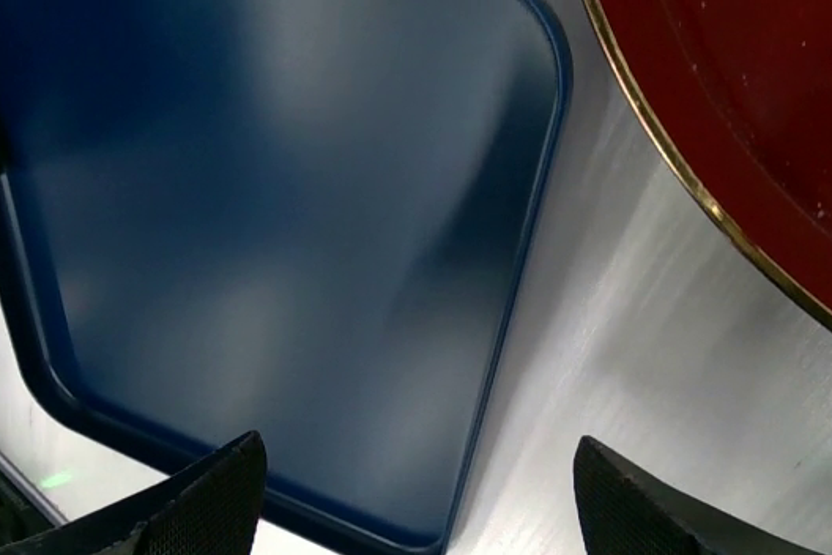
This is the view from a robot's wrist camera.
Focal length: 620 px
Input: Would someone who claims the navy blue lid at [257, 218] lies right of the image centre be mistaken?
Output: Yes
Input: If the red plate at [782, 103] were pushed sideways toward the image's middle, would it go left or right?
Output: Left
